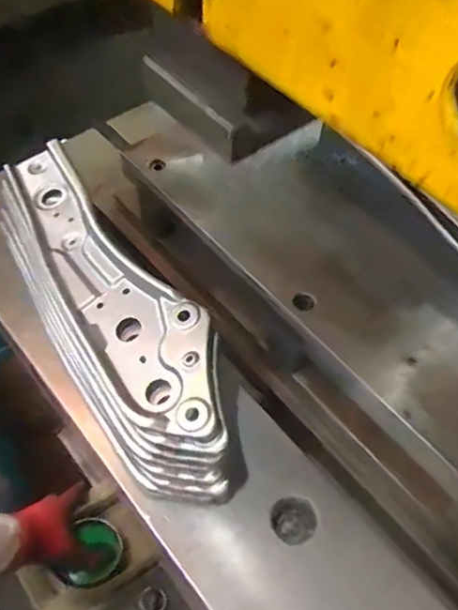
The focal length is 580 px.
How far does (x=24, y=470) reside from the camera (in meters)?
1.443

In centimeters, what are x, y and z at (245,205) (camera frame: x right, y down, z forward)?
(2.0, -11.8, 68.3)

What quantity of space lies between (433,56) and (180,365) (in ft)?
1.287

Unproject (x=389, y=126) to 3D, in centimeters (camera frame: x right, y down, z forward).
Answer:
(5.8, -6.5, 20.7)

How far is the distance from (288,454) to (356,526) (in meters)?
0.097

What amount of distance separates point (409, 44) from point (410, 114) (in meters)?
0.024

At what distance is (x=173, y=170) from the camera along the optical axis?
668 millimetres

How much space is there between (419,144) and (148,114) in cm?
73.5

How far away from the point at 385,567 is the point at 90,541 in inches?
12.70

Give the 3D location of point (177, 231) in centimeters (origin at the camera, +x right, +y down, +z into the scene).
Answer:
(-6.3, -9.0, 70.4)

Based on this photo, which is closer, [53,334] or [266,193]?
[53,334]

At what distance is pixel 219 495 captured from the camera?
1.903 ft

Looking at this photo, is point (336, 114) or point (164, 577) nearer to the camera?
point (336, 114)

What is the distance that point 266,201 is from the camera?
0.680 meters

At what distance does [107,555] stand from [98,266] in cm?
33.3

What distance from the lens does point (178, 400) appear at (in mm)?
513

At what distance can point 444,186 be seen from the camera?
204mm

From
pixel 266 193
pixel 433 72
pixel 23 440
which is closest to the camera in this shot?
pixel 433 72

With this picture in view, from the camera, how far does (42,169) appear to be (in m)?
0.727

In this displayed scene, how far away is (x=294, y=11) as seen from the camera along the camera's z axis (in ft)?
0.704

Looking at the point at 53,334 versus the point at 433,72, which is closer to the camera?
the point at 433,72

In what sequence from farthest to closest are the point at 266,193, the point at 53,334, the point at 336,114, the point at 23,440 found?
the point at 23,440, the point at 266,193, the point at 53,334, the point at 336,114

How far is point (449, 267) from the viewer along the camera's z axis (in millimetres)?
564
